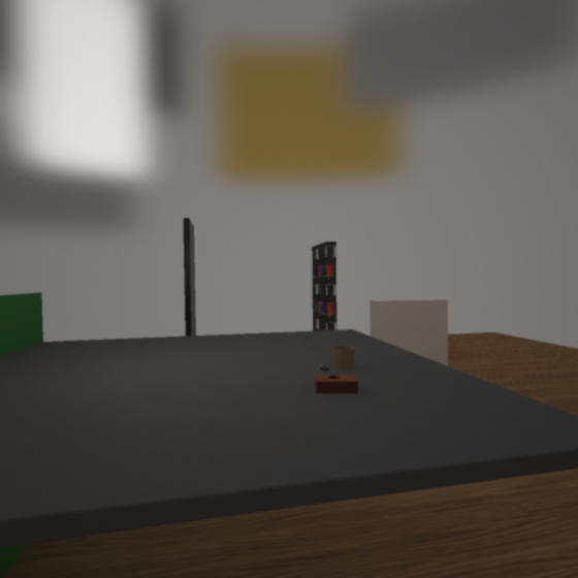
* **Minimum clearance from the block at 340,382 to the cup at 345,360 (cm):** 13.9
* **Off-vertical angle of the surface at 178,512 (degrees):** 0
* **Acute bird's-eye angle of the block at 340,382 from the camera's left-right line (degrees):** 3
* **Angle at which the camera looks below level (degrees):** 2
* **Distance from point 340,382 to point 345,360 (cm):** 19.5
